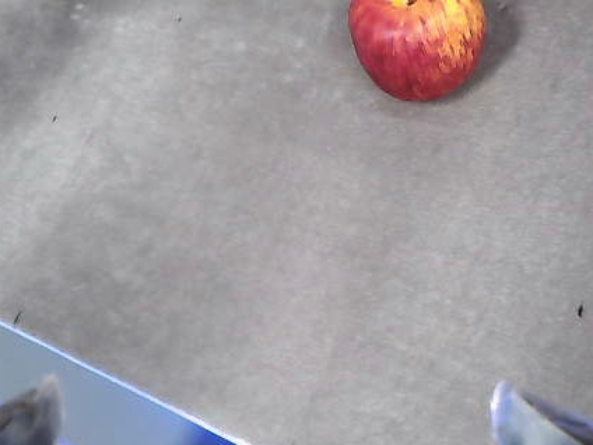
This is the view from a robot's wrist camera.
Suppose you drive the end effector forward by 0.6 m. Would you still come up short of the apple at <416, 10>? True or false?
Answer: False.
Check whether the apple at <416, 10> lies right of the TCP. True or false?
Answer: True.
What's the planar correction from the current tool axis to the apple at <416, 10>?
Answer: 0.069 m to the right, then 0.083 m up.
